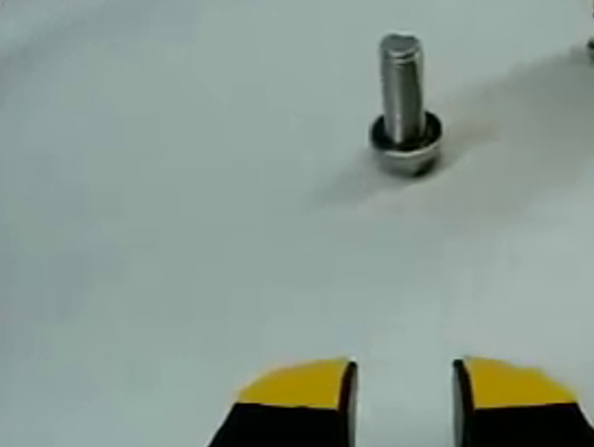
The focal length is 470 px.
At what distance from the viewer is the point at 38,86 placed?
38.0cm

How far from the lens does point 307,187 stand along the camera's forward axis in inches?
9.38

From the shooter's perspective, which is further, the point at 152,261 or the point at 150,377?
the point at 152,261

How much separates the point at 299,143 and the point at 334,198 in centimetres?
4.7

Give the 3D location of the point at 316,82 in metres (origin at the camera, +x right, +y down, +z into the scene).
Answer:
(0.011, -0.091, 0.292)

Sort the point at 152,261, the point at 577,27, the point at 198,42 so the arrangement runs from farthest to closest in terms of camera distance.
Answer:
1. the point at 198,42
2. the point at 577,27
3. the point at 152,261

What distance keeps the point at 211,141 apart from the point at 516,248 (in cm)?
18.3

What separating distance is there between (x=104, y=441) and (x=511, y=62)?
0.317 m

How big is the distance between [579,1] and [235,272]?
0.345 m

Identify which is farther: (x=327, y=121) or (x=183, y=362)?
(x=327, y=121)

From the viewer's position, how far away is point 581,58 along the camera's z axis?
258mm

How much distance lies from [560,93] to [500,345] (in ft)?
0.553

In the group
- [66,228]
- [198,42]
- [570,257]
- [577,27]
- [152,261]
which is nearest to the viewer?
[570,257]

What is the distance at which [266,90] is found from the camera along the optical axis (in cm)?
29.7

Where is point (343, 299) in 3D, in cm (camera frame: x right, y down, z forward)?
(1.9, 3.2, 19.6)

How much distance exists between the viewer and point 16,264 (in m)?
0.249

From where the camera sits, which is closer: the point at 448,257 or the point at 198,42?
the point at 448,257

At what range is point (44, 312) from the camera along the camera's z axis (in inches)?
8.82

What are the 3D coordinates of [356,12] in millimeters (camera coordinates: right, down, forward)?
(43, -168, 341)

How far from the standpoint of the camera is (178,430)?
175 mm

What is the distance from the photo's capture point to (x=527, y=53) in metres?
0.271

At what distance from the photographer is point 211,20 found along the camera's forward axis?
14.97 inches

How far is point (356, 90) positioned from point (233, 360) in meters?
0.177
